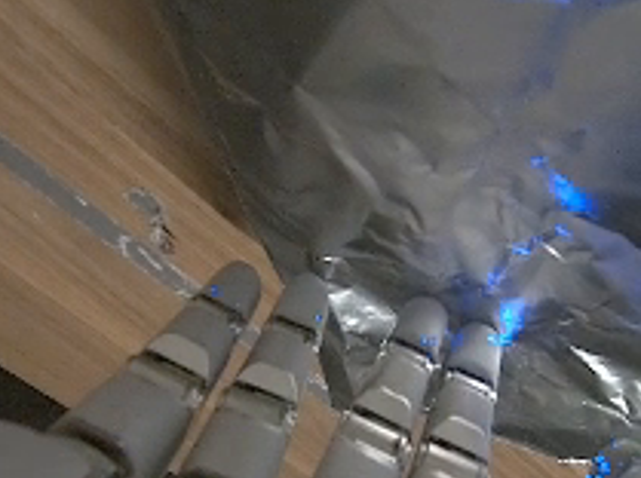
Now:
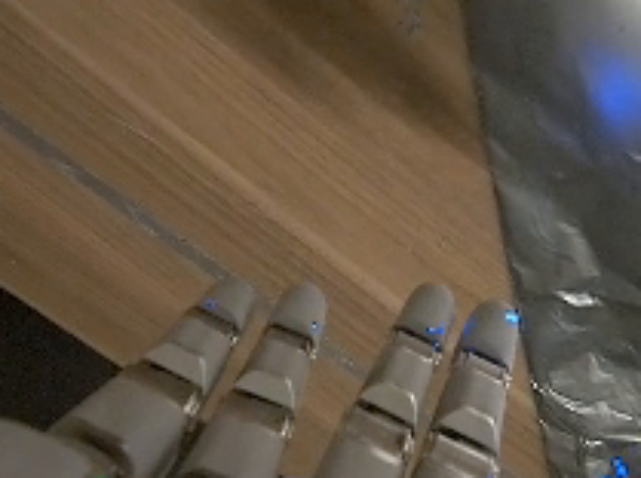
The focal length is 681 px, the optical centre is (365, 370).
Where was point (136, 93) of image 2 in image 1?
out of view
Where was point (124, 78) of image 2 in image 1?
out of view
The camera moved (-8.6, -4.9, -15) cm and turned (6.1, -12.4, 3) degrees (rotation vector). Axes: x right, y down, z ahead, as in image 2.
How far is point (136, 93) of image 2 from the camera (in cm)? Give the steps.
Match in image 1: out of view, so can't triangulate
Estimated depth: about 28.9 cm
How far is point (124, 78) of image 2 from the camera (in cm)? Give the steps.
Match in image 1: out of view, so can't triangulate
Estimated depth: about 28.5 cm
